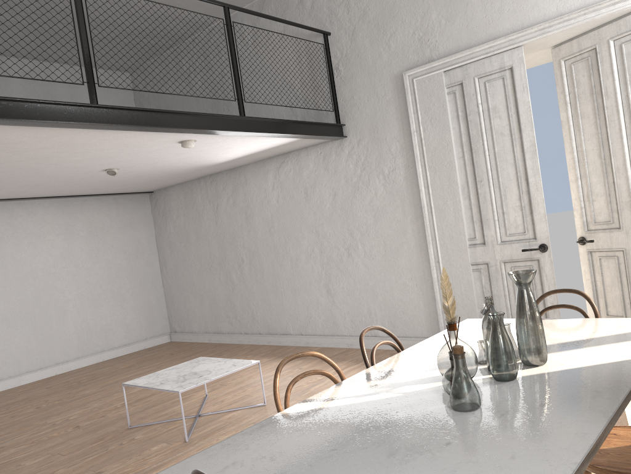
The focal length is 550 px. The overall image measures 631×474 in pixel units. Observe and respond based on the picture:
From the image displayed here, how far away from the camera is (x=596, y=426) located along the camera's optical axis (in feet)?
5.13

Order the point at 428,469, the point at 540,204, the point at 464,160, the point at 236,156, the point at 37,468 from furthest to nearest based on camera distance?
the point at 236,156 > the point at 464,160 > the point at 540,204 > the point at 37,468 > the point at 428,469

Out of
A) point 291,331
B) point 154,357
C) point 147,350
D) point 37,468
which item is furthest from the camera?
point 147,350

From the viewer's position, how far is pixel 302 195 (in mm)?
6787

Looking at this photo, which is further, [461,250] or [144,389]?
[144,389]

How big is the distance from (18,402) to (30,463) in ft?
7.85

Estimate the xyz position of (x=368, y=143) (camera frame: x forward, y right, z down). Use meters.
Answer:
(6.07, 0.59, -1.09)

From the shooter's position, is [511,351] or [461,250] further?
[461,250]

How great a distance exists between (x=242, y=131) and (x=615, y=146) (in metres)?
3.27

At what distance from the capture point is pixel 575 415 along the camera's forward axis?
167cm

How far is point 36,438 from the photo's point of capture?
4.83 meters

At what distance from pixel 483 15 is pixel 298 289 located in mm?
3775

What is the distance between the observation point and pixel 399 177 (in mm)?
5856

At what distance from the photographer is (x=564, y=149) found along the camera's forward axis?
42.7m

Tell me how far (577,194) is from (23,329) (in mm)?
6940

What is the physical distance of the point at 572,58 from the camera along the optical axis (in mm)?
4957

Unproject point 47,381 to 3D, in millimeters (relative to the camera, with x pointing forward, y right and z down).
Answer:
(7213, -3534, 1845)

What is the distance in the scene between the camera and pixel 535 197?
498 cm

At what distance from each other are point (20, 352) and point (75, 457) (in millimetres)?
3738

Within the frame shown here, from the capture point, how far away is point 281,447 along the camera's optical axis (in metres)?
1.75

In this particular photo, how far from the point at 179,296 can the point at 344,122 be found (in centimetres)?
420

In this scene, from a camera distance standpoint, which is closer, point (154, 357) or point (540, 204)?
point (540, 204)

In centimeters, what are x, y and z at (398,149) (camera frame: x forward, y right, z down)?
(583, 88, -99)
